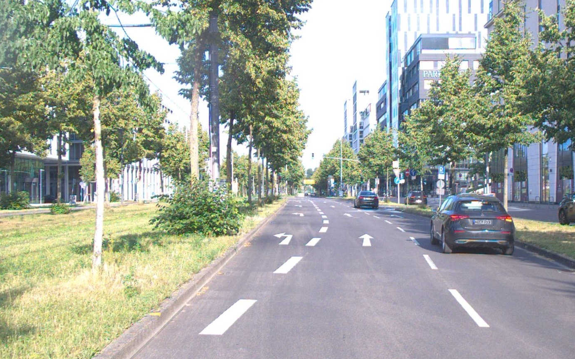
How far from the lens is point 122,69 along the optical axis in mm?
9296

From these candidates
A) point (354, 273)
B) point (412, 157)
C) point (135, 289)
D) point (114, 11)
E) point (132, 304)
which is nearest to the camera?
point (132, 304)

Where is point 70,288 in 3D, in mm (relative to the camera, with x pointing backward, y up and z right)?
(-9157, -1397, -2907)

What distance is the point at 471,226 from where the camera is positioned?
15862mm

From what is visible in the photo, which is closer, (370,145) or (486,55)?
(486,55)

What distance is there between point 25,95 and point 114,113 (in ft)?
55.6

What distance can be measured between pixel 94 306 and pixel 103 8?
4927mm

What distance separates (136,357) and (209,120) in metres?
18.3

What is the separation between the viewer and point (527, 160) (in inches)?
2506

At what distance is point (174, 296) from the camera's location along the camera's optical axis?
872 cm

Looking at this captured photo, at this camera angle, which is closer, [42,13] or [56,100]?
[42,13]

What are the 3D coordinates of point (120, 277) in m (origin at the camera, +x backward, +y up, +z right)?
(-9.55, -1.32, -2.35)

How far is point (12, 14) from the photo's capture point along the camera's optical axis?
9036 mm

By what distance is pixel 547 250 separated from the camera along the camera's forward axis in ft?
53.9

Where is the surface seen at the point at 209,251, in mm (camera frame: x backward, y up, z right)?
(-13368, -1360, -1540)

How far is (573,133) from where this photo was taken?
61.7 ft

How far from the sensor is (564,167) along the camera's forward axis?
54.8 meters

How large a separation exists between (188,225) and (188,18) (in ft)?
32.9

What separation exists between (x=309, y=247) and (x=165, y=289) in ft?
30.3

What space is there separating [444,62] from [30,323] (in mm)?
34315

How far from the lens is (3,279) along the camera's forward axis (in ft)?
35.9

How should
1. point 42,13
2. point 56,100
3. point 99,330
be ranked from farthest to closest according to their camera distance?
1. point 56,100
2. point 42,13
3. point 99,330

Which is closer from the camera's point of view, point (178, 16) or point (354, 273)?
point (178, 16)
